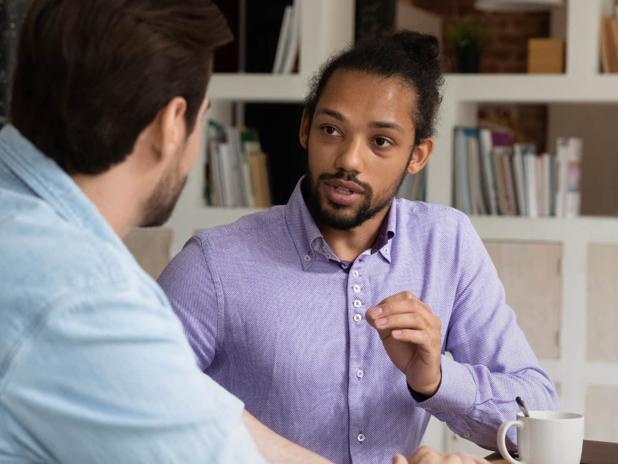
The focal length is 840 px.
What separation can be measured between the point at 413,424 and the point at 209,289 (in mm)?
430

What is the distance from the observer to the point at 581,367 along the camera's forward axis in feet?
9.87

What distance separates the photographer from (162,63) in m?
0.82

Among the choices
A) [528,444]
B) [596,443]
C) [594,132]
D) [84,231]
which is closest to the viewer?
[84,231]

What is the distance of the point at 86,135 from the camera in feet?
2.65

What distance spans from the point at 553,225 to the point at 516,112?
9.69ft

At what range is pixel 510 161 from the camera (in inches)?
122

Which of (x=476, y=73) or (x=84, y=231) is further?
(x=476, y=73)

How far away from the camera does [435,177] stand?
122 inches

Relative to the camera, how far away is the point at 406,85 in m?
1.59

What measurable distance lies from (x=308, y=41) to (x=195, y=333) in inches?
74.6

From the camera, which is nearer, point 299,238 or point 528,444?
point 528,444

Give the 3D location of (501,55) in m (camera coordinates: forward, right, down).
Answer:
(5.83, 1.33, -1.21)

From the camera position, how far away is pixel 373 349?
4.77ft

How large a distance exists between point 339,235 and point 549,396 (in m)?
0.46

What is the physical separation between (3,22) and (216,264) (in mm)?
1634

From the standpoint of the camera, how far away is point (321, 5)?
10.1 feet

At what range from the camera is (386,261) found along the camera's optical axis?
5.10ft

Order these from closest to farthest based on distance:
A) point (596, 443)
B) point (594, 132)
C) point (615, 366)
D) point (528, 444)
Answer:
point (528, 444) → point (596, 443) → point (615, 366) → point (594, 132)

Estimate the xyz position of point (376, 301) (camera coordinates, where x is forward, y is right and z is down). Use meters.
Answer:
(1.50, 0.12, 0.12)

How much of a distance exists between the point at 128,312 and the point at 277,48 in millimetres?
3229

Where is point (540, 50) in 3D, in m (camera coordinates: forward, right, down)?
(3.11, 0.85, -0.67)

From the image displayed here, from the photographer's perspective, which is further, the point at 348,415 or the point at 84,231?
the point at 348,415
